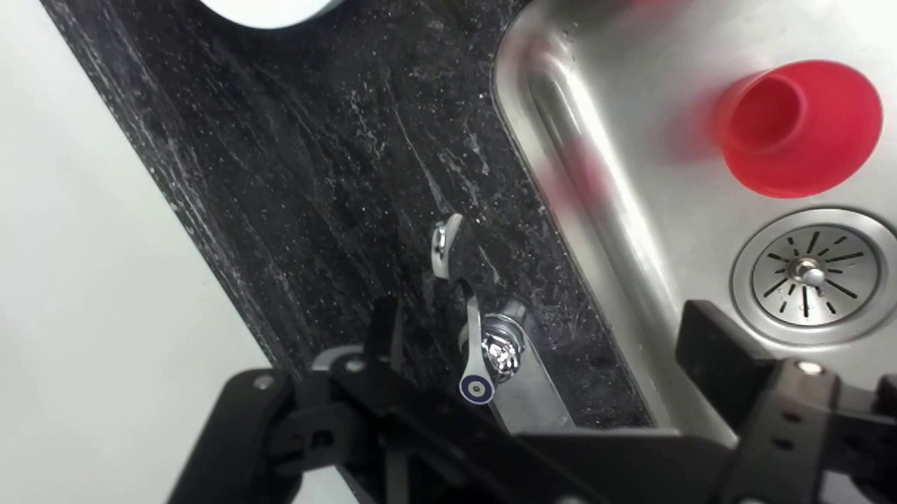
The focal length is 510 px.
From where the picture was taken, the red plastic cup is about 36 cm away.
